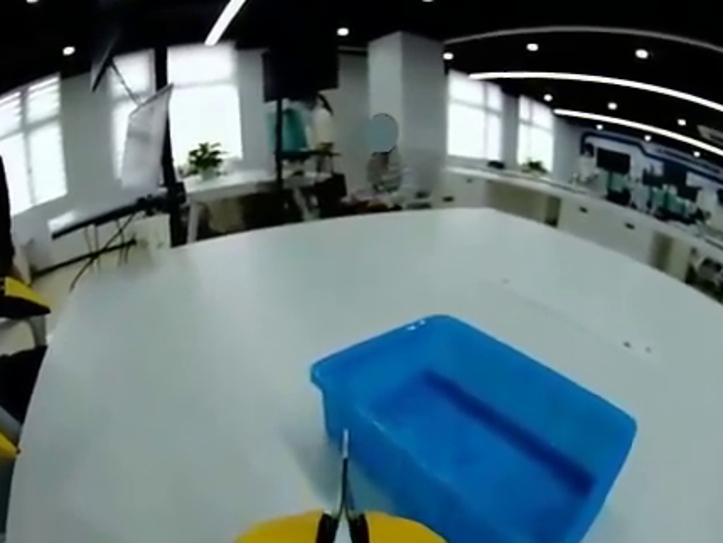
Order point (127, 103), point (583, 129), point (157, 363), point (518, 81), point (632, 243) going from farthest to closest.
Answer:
point (518, 81)
point (583, 129)
point (127, 103)
point (632, 243)
point (157, 363)

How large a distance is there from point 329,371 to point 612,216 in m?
2.60

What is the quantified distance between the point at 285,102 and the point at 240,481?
6.216 feet

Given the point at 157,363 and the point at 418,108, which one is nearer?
the point at 157,363

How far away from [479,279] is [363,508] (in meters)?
0.39

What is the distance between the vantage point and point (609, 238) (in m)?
2.07

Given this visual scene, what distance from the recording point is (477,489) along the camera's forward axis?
0.17 m

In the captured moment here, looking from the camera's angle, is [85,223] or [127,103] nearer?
[85,223]

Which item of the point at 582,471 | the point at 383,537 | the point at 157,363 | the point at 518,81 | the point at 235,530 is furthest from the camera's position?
the point at 518,81

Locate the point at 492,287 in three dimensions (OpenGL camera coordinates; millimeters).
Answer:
(180, -17, -468)

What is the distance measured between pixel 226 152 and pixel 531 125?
5026 millimetres

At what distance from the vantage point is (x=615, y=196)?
419.2 cm

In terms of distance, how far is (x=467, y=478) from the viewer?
179 mm

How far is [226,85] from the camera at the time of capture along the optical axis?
12.301ft

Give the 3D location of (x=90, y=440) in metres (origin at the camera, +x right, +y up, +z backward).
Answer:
(-0.202, -0.115, -0.185)

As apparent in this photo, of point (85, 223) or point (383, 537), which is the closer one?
point (383, 537)

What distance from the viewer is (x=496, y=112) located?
5463mm

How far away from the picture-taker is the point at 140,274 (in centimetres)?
52.4

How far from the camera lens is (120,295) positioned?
0.44 meters

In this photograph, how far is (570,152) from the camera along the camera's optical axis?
5189 mm

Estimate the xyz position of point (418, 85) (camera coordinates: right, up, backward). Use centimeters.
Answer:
(69.2, 224.8, -381.0)

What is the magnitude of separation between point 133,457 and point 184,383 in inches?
3.38

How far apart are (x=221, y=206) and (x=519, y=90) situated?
5.58 meters
